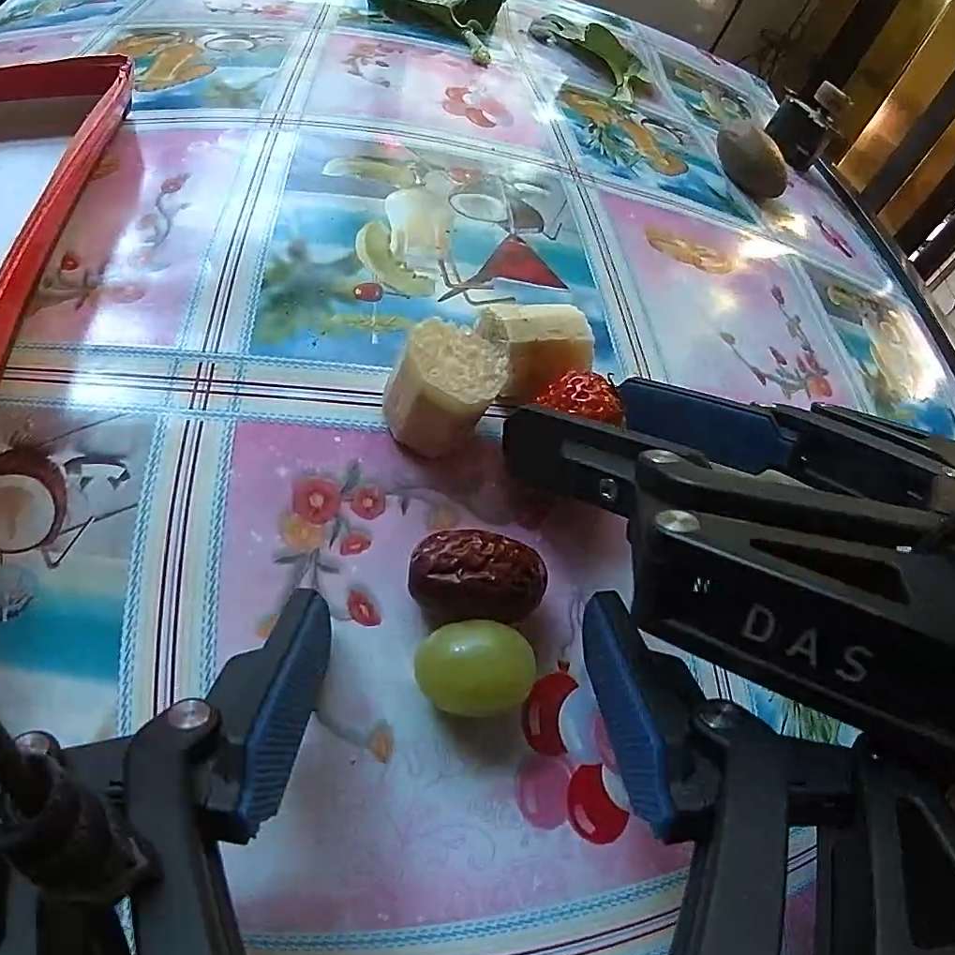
Is the green grape narrow enough to go between the gripper's fingers at their full opening of 44 mm?
Answer: Yes.
If the wrinkled red date near (477, 576) marks the destination, how far should the green grape near (475, 668) travel left/right, up/down and forward/back as the camera sees it? [mm]
Answer: Right: 1 mm, up: 17 mm, forward: 12 mm.
